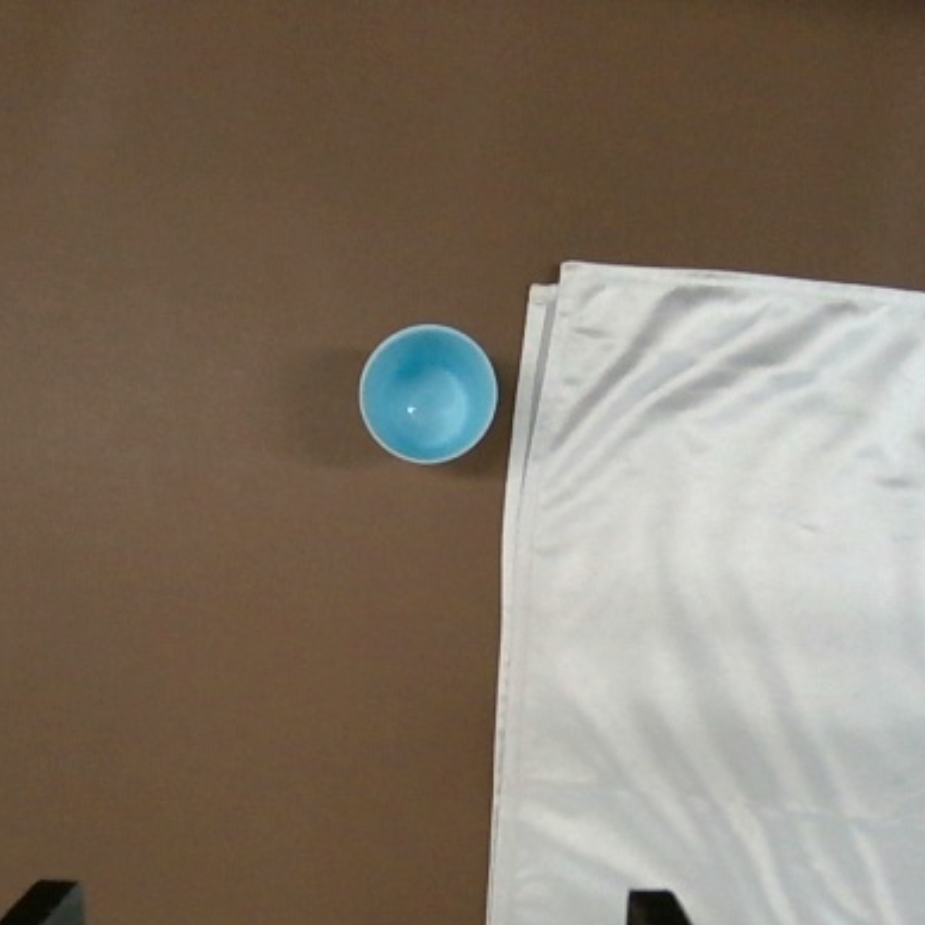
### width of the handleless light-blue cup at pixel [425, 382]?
8.3 cm

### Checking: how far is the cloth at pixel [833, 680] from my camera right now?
60.9 cm

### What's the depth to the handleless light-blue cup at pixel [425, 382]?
58.6 cm

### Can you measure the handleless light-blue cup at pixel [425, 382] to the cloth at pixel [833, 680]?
33.2 cm

